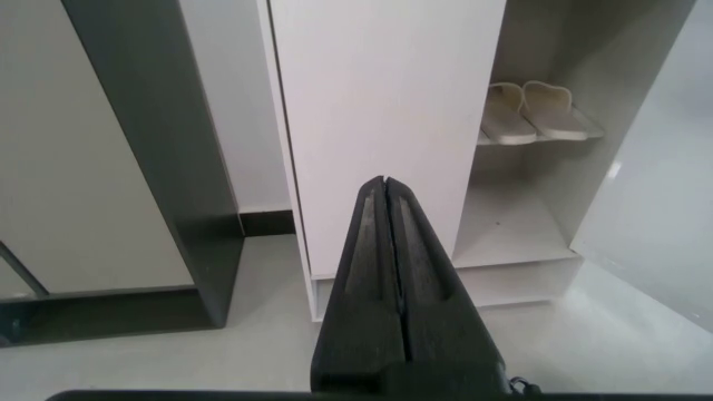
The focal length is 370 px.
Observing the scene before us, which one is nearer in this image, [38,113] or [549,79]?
[38,113]

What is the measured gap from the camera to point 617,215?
0.55 m

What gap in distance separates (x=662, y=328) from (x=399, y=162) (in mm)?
630

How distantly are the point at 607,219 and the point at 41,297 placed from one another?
2.973ft

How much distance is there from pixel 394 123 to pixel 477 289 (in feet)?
1.34

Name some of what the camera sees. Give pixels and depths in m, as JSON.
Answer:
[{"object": "pale slippers", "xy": [539, 111], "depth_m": 0.574}]

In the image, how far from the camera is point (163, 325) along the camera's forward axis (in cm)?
66.4

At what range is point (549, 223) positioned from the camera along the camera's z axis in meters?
0.69

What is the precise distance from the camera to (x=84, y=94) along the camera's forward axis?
39.2cm

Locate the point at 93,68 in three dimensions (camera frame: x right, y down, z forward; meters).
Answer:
(-0.275, -0.143, 0.377)

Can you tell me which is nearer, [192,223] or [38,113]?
[38,113]

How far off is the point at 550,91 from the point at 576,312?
42.6cm

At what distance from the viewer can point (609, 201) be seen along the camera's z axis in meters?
0.55

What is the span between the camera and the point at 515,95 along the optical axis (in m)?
0.58

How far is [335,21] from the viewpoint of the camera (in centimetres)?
36.7

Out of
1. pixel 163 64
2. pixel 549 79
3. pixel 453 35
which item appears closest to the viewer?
pixel 453 35

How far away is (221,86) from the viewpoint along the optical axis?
2.155 feet

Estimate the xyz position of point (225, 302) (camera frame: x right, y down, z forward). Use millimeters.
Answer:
(-255, 190, 708)
